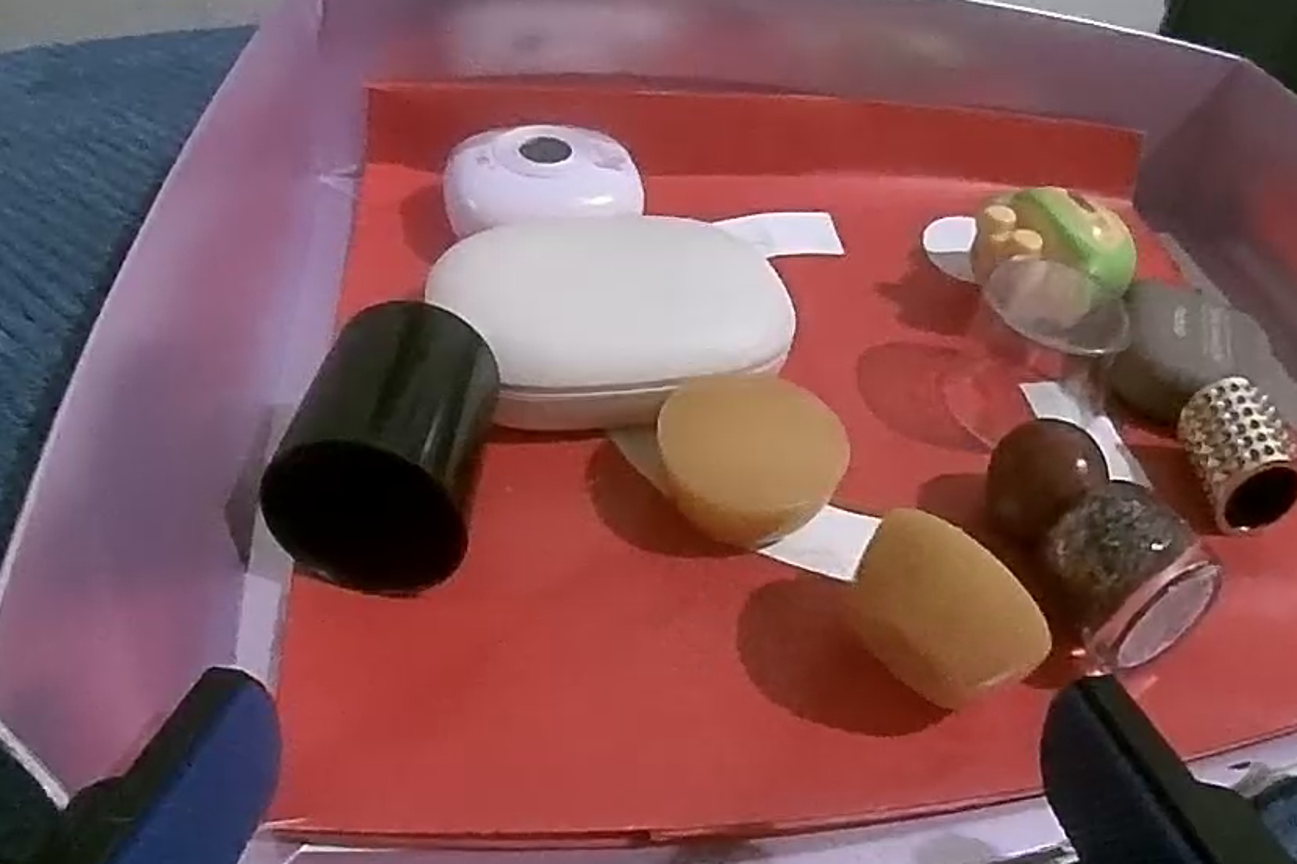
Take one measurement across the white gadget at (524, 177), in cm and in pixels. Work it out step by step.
Real span ≈ 4.9 cm
Edge pixels: (444, 187), (633, 164)
Apparent span = sqrt((633 - 444)^2 + (187 - 164)^2) = 190 px
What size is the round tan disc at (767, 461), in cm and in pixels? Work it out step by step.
Real span ≈ 3.6 cm
Edge pixels: (661, 461), (849, 461)
Apparent span = 849 - 661 = 188 px
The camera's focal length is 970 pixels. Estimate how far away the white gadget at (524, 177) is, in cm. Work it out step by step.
Distance = focal length * real span / apparent span = 970 * 4.9 / 190 = 25.0 cm
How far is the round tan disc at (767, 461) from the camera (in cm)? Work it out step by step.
Distance = focal length * real span / apparent span = 970 * 3.6 / 188 = 18.6 cm
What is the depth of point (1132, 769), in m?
0.087
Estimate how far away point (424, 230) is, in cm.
25.1
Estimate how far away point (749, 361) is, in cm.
20.0
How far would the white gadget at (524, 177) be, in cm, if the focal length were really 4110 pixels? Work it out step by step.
Distance = focal length * real span / apparent span = 4110 * 4.9 / 190 = 106.0 cm
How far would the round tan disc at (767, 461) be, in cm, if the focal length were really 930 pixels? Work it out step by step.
Distance = focal length * real span / apparent span = 930 * 3.6 / 188 = 17.8 cm
